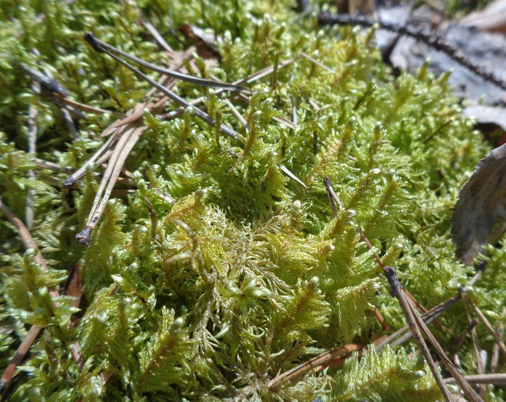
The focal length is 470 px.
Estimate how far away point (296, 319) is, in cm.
9.2
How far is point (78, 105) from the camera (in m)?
0.120
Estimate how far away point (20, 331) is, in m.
0.094
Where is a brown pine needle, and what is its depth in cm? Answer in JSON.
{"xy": [157, 68], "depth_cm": 12.2}
